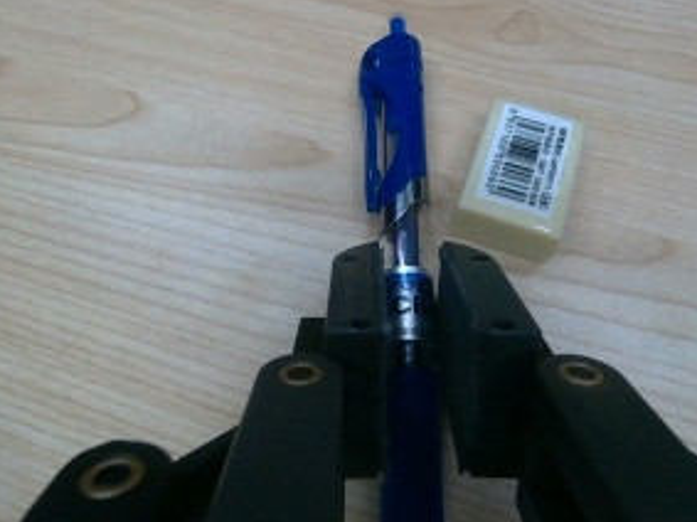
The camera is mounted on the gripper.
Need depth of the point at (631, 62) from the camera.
14.4cm

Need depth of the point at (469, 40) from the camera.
14.8cm

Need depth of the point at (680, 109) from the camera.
13.7cm

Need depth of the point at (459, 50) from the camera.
14.7cm

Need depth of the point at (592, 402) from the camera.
6.5cm

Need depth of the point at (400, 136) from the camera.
10.8cm

